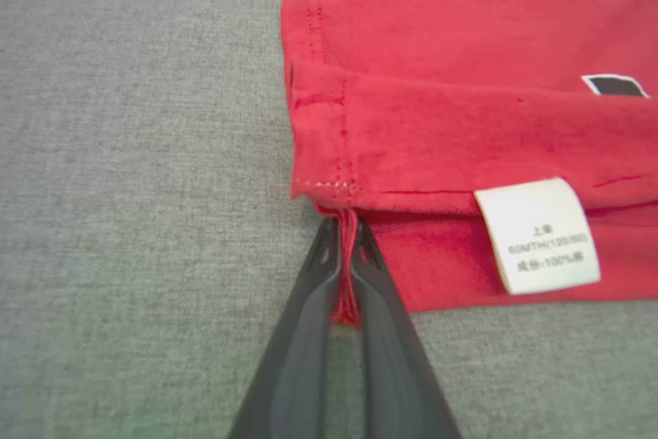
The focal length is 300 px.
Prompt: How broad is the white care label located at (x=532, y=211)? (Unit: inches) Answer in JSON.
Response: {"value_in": 1}

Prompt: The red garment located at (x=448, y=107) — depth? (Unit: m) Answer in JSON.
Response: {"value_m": 0.10}

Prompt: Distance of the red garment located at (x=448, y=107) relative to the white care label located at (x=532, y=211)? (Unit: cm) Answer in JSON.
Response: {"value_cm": 4}

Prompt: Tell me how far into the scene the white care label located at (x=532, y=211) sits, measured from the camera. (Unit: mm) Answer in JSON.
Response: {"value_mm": 86}

